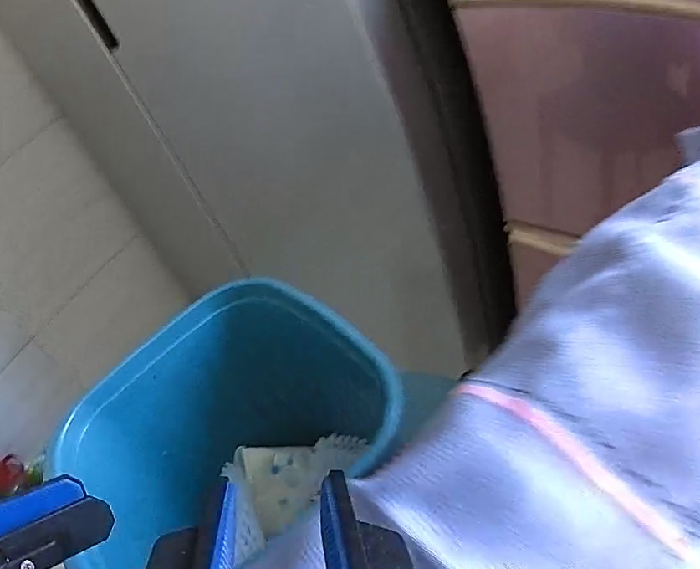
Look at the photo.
In this image, the depth of the point at (557, 546) is roughly 0.115 m.
The point at (557, 546) lies at a distance from the point at (569, 376) of about 0.055 m.
Looking at the point at (569, 376) and the point at (338, 556), what sits nearer the lens is the point at (338, 556).
Out of the point at (390, 568) and the point at (187, 91), closest to the camera is the point at (390, 568).
